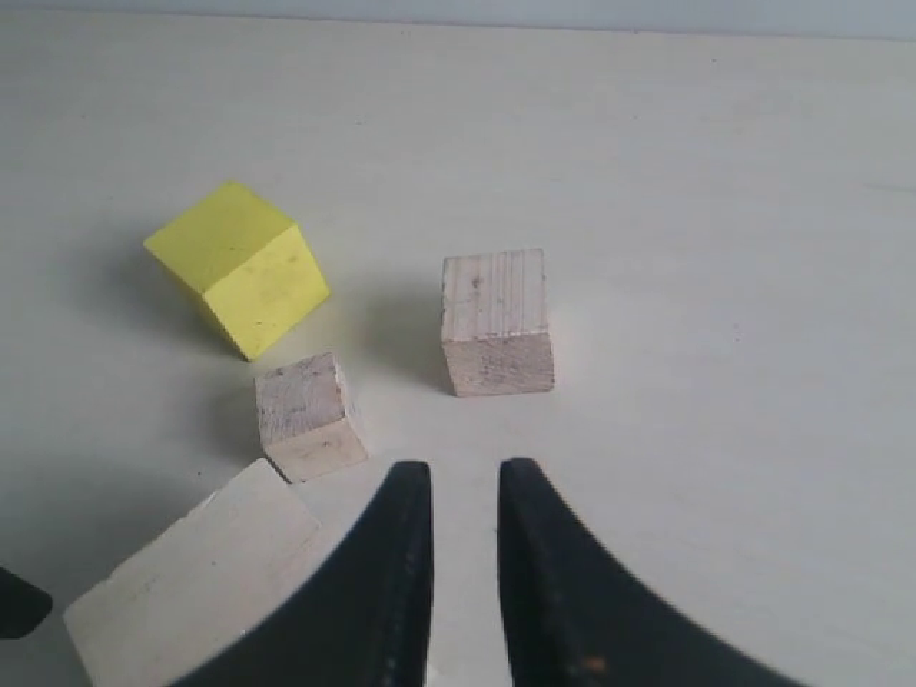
From the camera's viewpoint, on which side of the large pale wooden cube at <497, 347> is the yellow cube at <236, 254> not located: left or right?
=> right
Would light from a torch held at the yellow cube at <236, 254> have to travel right or left across the picture to reach the large pale wooden cube at <497, 347>?
=> right
